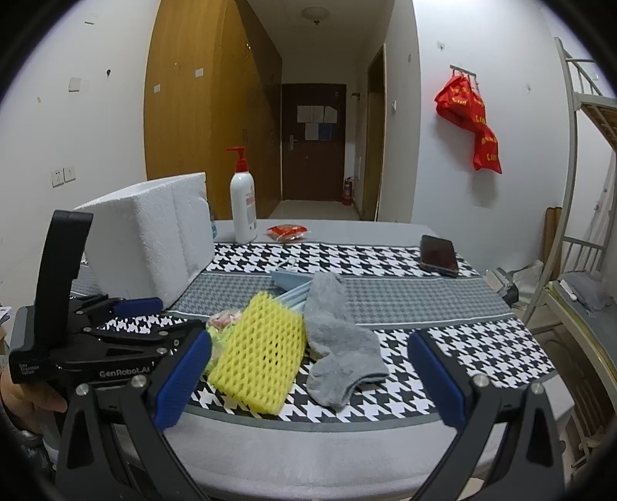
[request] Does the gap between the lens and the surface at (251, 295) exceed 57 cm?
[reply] no
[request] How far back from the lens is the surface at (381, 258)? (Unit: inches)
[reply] About 16.9 in from the camera.
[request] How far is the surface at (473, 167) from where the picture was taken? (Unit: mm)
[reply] I'd say 1137 mm.
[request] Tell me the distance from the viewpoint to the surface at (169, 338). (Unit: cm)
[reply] Roughly 14.4 cm from the viewpoint.
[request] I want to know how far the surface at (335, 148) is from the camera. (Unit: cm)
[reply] 353.4 cm from the camera.
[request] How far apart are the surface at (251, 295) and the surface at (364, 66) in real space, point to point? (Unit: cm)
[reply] I'd say 333.9 cm.
